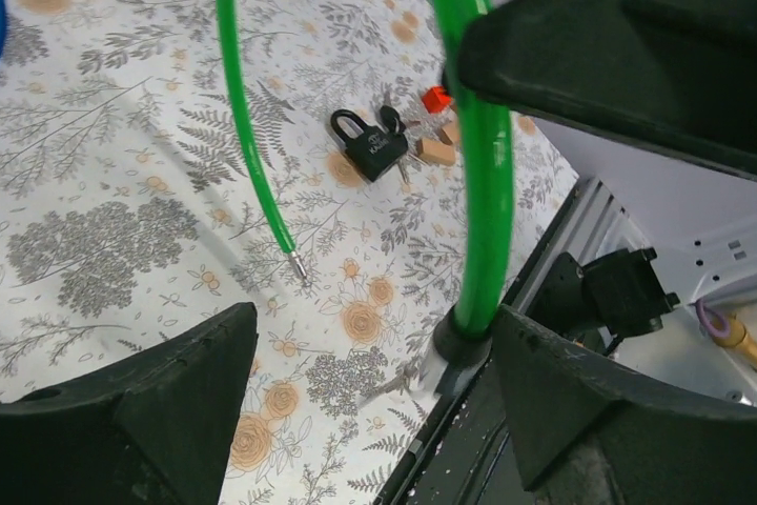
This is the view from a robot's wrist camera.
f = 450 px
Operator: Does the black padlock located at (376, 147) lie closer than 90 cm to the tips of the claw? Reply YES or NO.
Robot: YES
